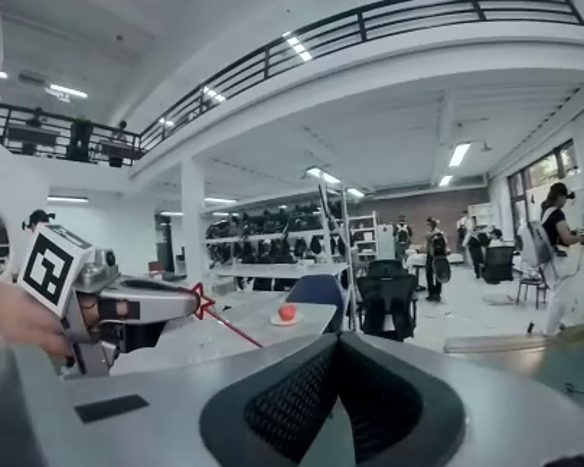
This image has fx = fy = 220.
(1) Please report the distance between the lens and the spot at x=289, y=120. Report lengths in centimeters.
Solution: The camera is 219.7 cm from the spot at x=289, y=120.
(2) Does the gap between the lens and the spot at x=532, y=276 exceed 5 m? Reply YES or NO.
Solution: NO
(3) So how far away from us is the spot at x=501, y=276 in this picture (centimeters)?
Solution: About 240.1 cm.
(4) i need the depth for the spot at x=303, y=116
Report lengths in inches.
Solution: Looks like 83.5 in.
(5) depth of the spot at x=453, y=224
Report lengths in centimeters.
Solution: That's 413.3 cm.
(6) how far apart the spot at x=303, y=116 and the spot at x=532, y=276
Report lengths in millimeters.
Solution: About 3839 mm.
